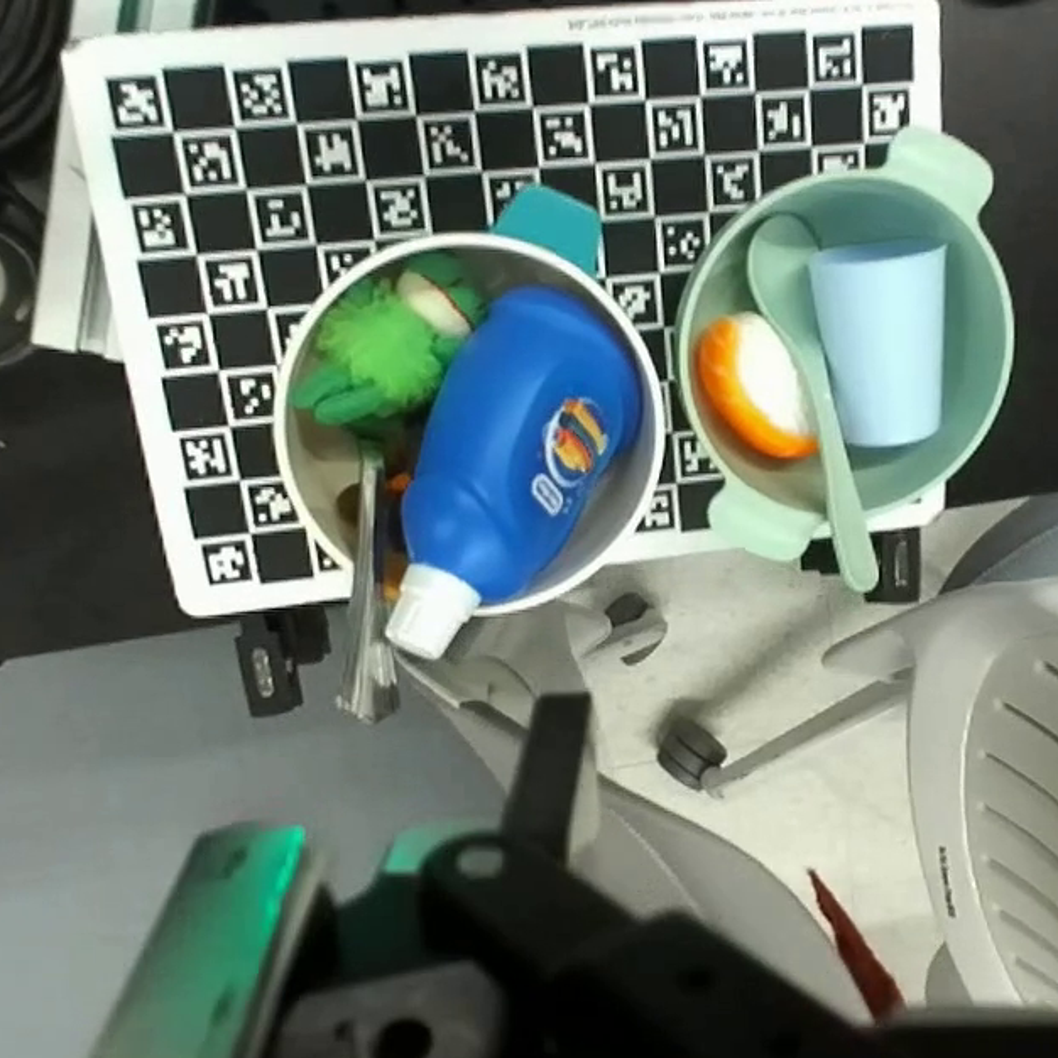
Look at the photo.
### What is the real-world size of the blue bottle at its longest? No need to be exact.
At full length, the blue bottle measures close to 6 inches.

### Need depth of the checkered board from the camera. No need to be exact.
The estimated depth of the checkered board from the camera is 19 inches.

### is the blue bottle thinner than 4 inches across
Yes.

